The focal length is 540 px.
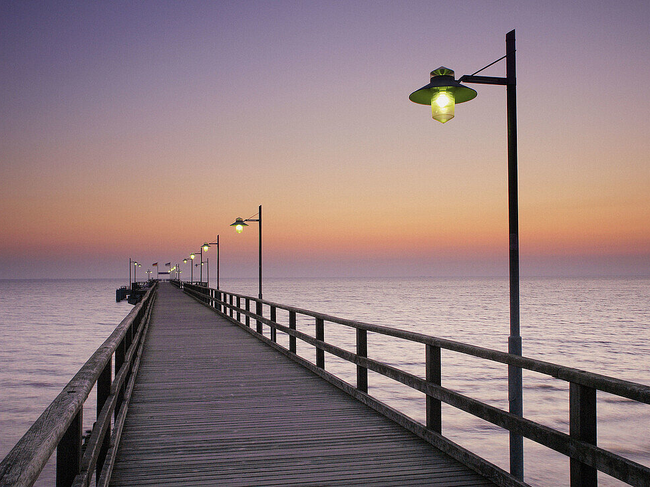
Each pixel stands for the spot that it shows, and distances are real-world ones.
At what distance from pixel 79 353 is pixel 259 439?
23893 millimetres

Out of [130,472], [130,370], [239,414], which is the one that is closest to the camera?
[130,472]

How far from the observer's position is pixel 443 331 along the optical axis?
3492 centimetres

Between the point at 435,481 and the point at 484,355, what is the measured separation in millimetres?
1034

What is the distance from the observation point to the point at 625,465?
8.96 ft

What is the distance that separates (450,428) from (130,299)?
54950 millimetres

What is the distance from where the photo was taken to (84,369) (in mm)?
3580

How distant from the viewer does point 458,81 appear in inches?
197

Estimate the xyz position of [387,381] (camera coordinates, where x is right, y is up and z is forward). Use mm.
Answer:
(2112, -4684, 18212)

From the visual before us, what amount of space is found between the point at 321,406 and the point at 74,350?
24181 millimetres

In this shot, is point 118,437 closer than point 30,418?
Yes

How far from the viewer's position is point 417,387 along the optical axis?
5.09 m

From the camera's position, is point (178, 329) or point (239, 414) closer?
point (239, 414)

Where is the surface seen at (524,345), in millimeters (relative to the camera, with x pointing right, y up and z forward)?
(10788, -5512, 29261)

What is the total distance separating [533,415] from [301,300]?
6450 centimetres

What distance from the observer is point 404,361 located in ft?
73.3

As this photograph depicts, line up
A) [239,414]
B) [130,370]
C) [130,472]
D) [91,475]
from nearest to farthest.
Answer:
[91,475], [130,472], [239,414], [130,370]

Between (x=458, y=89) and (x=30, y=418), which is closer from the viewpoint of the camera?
(x=458, y=89)

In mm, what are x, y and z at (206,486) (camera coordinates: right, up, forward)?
(-881, -1807, 3980)

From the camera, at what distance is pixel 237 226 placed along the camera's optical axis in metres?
18.6

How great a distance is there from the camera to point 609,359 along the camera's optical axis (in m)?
24.3

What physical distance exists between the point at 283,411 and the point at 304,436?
101 cm

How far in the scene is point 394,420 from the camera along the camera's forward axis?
5.68m
